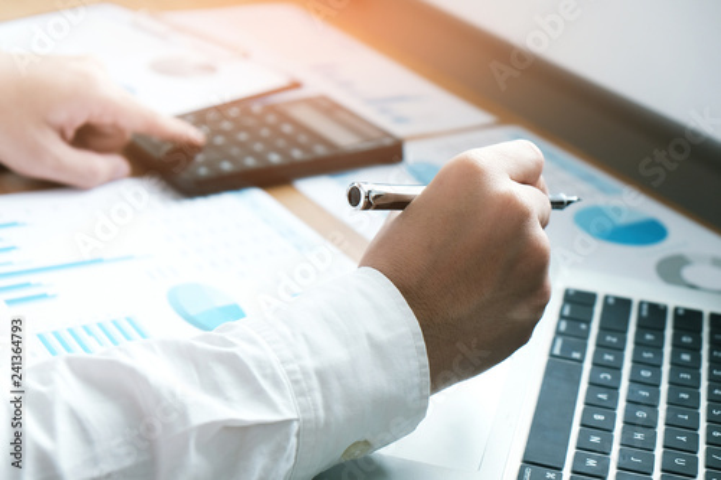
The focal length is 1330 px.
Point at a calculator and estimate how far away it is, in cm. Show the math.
Location: (268, 144)
Edges: (139, 156), (398, 139)
Span in pixels = √((398 − 139)² + (156 − 139)²) = 260 px
Real span ≈ 18.9 cm
Depth = focal length × real span / span in pixels = 1330 × 18.9 / 260 = 96.7 cm
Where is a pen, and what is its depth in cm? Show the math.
Location: (410, 193)
Edges: (346, 193), (580, 199)
Span in pixels = √((580 − 346)² + (199 − 193)²) = 234 px
Real span ≈ 12.3 cm
Depth = focal length × real span / span in pixels = 1330 × 12.3 / 234 = 69.9 cm
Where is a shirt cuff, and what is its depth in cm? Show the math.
Location: (349, 368)
Edges: (348, 276), (351, 457)
Span in pixels = √((351 − 348)² + (457 − 276)²) = 181 px
Real span ≈ 9.0 cm
Depth = focal length × real span / span in pixels = 1330 × 9.0 / 181 = 66.1 cm
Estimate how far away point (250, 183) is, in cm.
92.9
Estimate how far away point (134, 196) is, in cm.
90.0
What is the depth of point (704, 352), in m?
0.770
